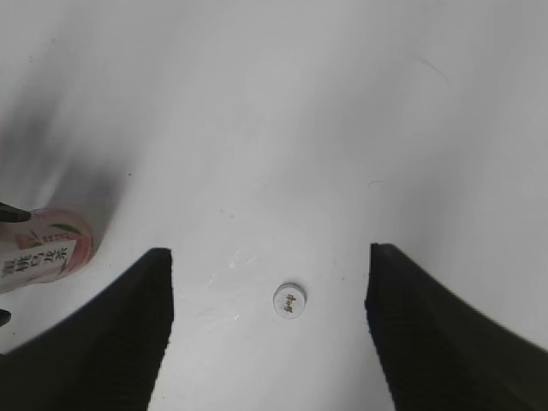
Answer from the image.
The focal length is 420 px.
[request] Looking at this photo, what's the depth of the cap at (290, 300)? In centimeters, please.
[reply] Looks like 38.7 cm.
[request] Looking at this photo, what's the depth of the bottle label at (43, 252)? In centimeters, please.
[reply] Looks like 31.8 cm.
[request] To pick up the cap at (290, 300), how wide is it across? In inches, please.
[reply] That'd be about 1.2 in.
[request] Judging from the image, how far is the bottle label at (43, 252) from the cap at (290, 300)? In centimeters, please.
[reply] 20.8 cm or so.
